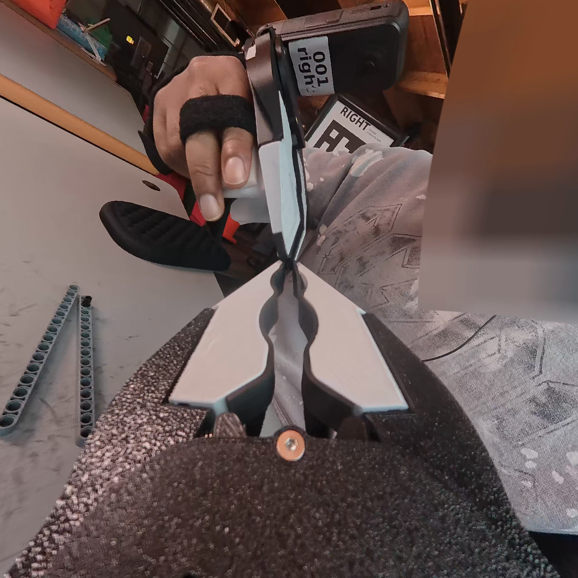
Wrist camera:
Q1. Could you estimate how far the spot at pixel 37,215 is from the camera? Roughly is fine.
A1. The z-distance from the camera to the spot at pixel 37,215 is 25 cm.

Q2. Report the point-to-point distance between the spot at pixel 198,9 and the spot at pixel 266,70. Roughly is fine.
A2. The real-world distance between the spot at pixel 198,9 and the spot at pixel 266,70 is approximately 640 cm.

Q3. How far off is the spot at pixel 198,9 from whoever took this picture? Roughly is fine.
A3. Looking through the camera, the spot at pixel 198,9 is about 419 cm away.

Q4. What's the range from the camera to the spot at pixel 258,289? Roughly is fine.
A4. The camera sees the spot at pixel 258,289 at a depth of 11 cm.

